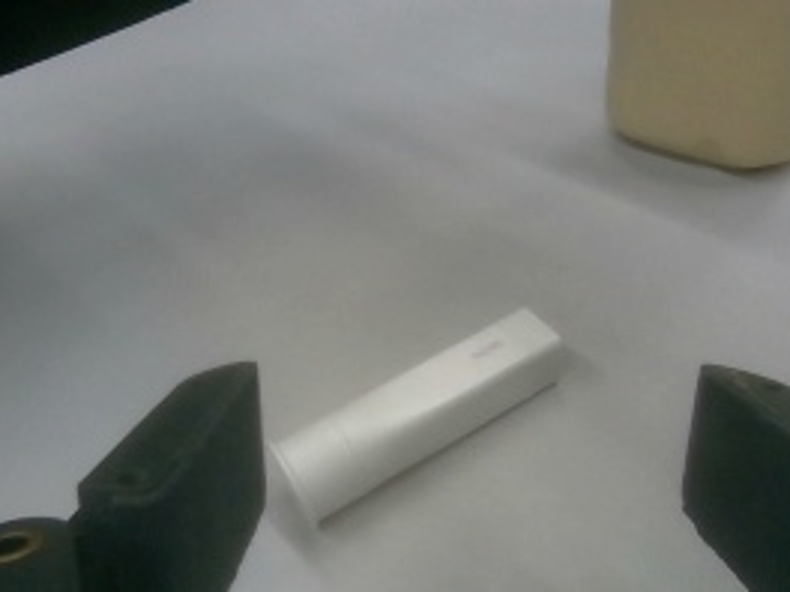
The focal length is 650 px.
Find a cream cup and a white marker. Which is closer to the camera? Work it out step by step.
Cream cup: pixel (740, 76), depth ≈ 23.2 cm
White marker: pixel (417, 411), depth ≈ 17.9 cm
Comparison: 17.9 < 23.2
Answer: white marker
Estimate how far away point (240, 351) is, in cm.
23.5
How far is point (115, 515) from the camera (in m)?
0.07
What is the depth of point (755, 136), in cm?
24.4
